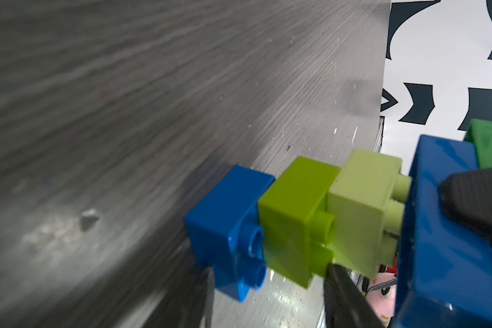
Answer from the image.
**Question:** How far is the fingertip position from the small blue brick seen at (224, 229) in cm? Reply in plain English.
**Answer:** roughly 3.3 centimetres

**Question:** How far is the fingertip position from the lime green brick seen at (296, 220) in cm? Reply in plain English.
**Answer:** roughly 3.4 centimetres

